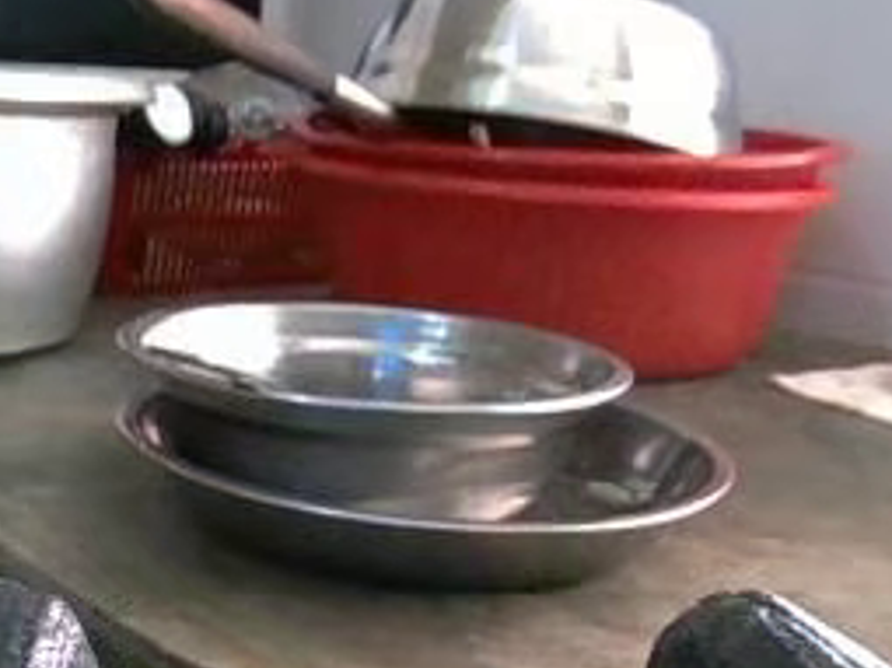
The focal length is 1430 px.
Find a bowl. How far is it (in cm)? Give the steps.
Pixel: (505, 47)
Opposite edges: (378, 27), (727, 79)
Span in pixels = √((727 − 378)² + (79 − 27)²) = 353 px
Physical span ≈ 16.9 cm
Distance = focal length × physical span / span in pixels = 1430 × 16.9 / 353 = 68.5 cm
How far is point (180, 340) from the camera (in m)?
0.480
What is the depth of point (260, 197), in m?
0.858
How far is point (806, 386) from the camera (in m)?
0.685
